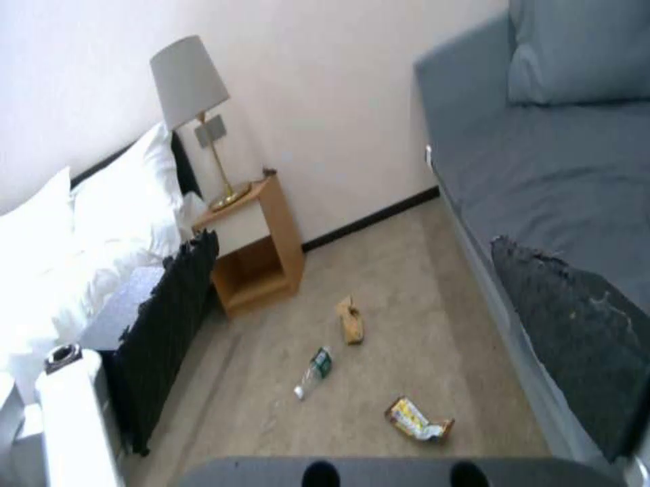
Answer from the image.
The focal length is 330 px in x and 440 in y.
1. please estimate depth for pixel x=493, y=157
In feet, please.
3.5 ft
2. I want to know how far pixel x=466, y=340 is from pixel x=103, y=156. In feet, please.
7.0 ft
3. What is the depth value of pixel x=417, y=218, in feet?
5.7 ft
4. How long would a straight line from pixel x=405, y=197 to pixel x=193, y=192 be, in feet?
4.0 ft
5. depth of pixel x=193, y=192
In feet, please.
6.4 ft
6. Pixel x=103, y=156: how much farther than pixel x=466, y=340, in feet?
3.2 ft
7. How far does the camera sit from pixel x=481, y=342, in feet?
3.2 ft
